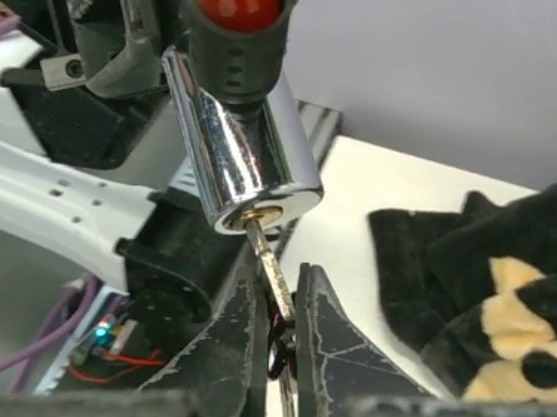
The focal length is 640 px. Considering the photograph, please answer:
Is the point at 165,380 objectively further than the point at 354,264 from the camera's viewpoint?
No

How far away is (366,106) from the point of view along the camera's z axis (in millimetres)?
717

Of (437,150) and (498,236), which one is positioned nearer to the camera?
(498,236)

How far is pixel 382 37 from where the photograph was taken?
25.41 inches

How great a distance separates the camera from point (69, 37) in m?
0.209

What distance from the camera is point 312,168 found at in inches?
5.02

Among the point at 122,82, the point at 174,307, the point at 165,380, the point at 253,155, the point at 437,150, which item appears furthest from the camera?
the point at 437,150

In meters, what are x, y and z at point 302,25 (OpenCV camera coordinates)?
(0.026, -0.191, 0.670)

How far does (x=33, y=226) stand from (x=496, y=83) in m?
0.450

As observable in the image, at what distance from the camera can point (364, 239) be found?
0.619 meters

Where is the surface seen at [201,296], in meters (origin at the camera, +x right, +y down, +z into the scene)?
(-0.050, 0.058, 0.425)

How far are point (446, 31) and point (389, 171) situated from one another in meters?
0.152

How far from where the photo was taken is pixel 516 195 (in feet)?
2.143

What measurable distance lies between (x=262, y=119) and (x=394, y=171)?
56.7 cm

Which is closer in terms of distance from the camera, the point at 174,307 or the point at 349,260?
the point at 174,307

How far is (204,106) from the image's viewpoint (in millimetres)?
125

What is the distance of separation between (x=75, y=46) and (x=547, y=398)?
37.3 centimetres

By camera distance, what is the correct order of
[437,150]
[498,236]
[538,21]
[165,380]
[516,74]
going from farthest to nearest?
[437,150], [516,74], [538,21], [498,236], [165,380]

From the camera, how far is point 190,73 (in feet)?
0.419

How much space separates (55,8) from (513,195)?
54.7cm

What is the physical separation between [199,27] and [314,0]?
22.59 inches

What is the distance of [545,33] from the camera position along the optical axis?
1.889ft

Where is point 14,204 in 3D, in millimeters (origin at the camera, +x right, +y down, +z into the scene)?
(-181, -3, 445)
